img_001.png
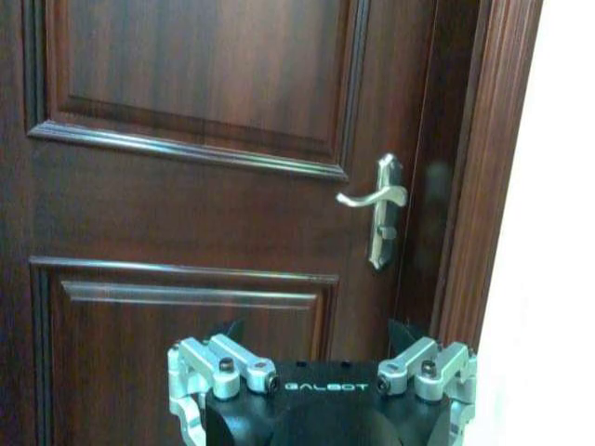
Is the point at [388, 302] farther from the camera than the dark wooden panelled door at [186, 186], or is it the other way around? point at [388, 302]
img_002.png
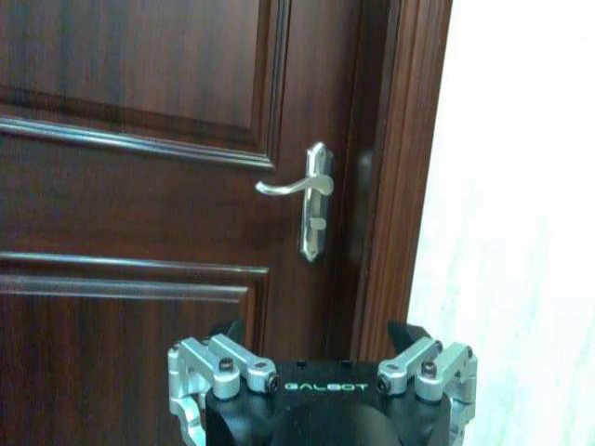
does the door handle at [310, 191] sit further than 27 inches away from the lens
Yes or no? No
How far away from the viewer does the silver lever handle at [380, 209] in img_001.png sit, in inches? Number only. 20.2
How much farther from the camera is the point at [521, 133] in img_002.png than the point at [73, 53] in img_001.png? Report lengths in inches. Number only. 3.2
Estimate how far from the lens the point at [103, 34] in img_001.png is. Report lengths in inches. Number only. 15.7
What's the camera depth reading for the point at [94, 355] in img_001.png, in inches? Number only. 18.1
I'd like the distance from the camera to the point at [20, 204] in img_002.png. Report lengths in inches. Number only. 16.7
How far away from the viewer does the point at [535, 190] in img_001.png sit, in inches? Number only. 18.8
